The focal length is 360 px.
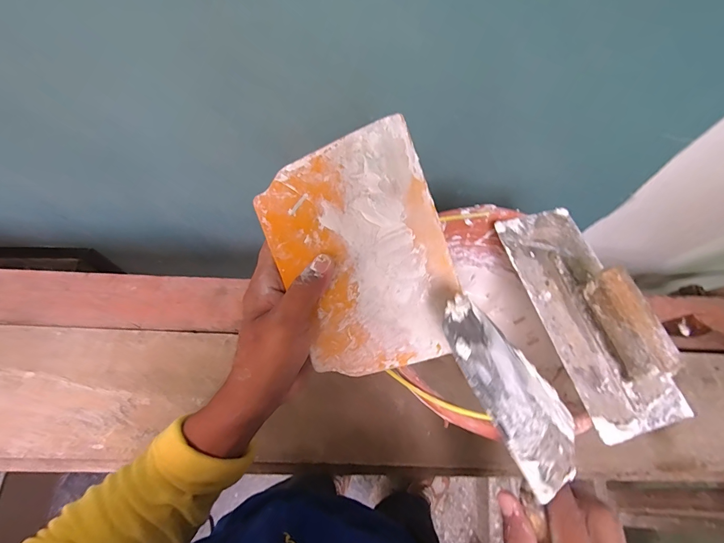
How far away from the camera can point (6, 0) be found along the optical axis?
70.0 cm

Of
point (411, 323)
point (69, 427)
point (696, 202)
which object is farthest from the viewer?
point (696, 202)

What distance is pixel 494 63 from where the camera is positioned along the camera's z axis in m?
0.668

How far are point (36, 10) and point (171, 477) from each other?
103.7 centimetres

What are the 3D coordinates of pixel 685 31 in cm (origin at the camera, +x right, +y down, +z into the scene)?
(41.2, -30.6, 45.8)

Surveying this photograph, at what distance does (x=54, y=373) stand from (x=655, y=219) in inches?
42.28

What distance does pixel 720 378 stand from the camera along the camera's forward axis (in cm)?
58.7

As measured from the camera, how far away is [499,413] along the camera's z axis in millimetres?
240

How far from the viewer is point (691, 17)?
454 mm

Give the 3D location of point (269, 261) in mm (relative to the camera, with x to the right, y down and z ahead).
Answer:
(-74, -8, 287)

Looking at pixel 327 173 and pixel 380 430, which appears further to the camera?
pixel 380 430

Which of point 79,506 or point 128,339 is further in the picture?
point 128,339

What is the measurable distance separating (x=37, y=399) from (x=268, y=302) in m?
0.466

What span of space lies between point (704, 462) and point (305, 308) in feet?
2.140

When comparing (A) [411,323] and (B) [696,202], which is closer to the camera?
(A) [411,323]

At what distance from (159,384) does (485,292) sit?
1.698 feet

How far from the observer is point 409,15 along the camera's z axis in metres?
0.701

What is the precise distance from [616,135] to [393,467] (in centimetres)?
59.3

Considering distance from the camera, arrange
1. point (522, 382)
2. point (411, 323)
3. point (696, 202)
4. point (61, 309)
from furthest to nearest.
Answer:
point (696, 202), point (61, 309), point (411, 323), point (522, 382)

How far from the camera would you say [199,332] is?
1.825 feet

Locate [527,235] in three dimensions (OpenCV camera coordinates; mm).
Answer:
(208, -46, 453)

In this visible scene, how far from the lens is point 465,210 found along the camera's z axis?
18.22 inches

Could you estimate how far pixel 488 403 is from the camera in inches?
9.43
